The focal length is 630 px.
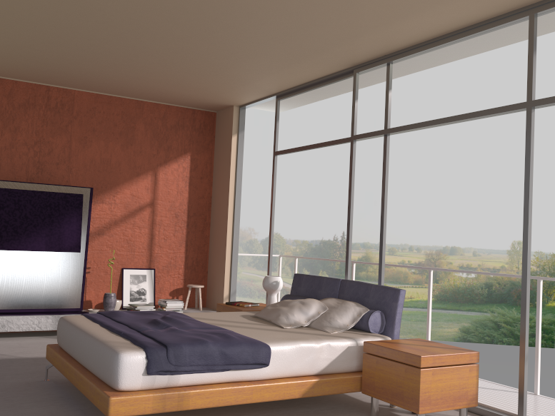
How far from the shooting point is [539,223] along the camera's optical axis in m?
24.2

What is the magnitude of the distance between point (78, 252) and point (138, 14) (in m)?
3.58

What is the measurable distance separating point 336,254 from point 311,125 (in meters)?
5.37

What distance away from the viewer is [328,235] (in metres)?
25.5

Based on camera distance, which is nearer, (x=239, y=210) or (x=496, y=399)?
(x=496, y=399)

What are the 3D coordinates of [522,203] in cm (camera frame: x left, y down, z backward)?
(-953, -19, -2434)

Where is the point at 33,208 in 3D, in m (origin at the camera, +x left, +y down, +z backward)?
(2.94, 0.00, -7.73)

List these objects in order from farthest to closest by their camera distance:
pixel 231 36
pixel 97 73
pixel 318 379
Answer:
pixel 97 73, pixel 231 36, pixel 318 379

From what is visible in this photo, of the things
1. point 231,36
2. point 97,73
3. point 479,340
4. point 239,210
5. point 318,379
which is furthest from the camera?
point 479,340

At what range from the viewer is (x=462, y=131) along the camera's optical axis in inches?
979

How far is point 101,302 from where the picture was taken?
335 inches

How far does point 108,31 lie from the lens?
5.93m

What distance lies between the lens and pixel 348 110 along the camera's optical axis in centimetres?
2568

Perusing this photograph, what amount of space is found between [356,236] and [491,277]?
549 cm

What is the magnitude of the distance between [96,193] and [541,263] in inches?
794

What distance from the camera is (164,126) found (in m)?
9.01

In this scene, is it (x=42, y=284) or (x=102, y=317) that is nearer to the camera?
(x=102, y=317)

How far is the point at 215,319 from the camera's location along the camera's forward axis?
563 centimetres

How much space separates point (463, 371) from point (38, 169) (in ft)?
19.6

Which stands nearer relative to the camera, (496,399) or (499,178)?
(496,399)

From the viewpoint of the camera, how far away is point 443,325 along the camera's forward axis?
24.6 meters

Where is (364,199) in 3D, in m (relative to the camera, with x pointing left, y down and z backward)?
(-3.51, -0.34, -25.37)

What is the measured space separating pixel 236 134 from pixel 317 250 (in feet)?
55.7
